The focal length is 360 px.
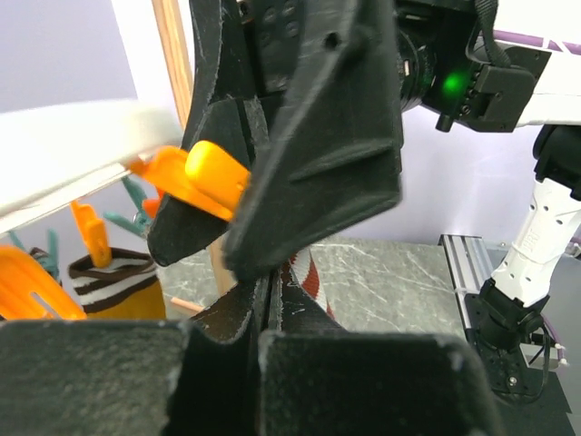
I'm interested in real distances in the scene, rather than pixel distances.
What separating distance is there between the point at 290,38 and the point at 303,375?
0.489 ft

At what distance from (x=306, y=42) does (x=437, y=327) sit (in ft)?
2.163

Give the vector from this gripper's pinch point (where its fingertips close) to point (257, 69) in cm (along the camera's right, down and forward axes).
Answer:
(-0.9, -8.7, 1.5)

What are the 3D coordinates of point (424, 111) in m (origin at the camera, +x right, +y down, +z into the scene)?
(0.265, -0.214, 0.694)

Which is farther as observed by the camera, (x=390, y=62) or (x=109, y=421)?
(x=390, y=62)

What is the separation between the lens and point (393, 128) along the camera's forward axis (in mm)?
130

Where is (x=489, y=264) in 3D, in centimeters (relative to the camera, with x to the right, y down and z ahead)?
(44.5, 9.9, 78.2)

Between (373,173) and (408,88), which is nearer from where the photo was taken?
(373,173)

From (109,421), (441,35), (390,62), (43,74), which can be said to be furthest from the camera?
(43,74)

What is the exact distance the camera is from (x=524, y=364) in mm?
583

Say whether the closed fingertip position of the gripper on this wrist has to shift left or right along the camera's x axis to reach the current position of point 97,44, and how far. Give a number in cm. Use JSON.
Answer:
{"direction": "left", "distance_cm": 35.6}

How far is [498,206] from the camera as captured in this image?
797mm

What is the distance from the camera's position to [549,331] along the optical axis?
62.9 cm

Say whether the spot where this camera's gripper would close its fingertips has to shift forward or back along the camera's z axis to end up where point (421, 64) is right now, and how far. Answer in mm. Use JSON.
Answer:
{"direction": "forward", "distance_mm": 53}

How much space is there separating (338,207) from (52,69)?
76.4 cm

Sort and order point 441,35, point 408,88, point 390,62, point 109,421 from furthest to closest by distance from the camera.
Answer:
point 441,35 > point 408,88 > point 390,62 > point 109,421

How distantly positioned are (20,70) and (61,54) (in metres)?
0.091

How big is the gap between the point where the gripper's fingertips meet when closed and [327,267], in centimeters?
65.6

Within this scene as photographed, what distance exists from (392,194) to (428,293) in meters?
0.656

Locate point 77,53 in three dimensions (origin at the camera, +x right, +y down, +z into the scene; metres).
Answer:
(-0.395, -0.312, 0.655)

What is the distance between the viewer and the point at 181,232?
0.137 meters

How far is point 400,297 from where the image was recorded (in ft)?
2.359

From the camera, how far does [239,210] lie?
0.105m

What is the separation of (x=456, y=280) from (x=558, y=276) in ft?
0.725

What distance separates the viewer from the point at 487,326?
0.603 metres

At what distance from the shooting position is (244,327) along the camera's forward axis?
2.89 inches

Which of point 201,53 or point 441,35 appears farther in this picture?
point 441,35
